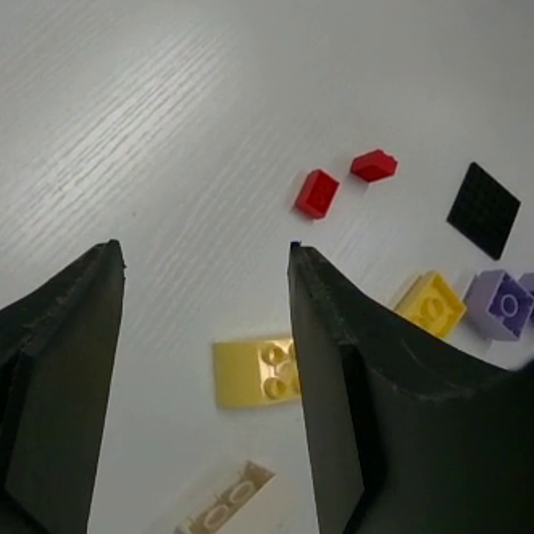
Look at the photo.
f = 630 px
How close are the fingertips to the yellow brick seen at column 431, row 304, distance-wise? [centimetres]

I'd put it at 26.5 cm.

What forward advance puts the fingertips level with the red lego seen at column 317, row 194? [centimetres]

14.1 cm or so.

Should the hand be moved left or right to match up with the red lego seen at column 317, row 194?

Pretty sure it's right.

